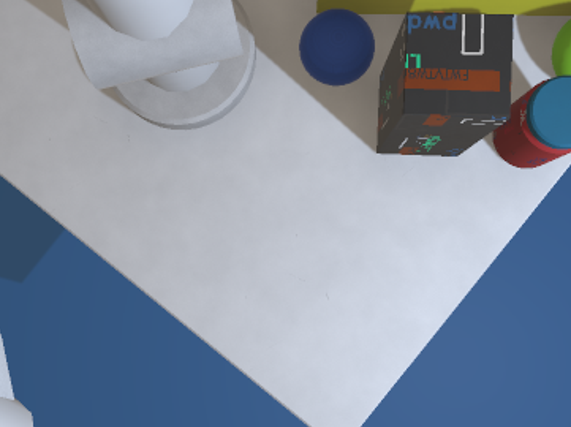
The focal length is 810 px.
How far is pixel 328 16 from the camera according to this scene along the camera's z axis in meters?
0.702

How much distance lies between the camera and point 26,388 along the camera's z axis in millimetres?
1532

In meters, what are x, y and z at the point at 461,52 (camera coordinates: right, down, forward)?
(0.120, -0.110, 0.569)

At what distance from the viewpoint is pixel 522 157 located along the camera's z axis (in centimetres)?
70.1

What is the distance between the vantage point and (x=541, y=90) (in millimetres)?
636

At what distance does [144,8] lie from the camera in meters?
0.516

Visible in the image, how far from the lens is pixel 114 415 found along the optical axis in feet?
5.008

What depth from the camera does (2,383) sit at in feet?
0.954

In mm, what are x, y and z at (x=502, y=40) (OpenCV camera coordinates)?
(148, -119, 570)

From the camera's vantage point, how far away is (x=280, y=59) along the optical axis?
2.491 feet

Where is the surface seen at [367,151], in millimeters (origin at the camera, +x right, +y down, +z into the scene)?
(75, -57, 752)

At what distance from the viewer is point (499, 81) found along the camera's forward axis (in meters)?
0.568
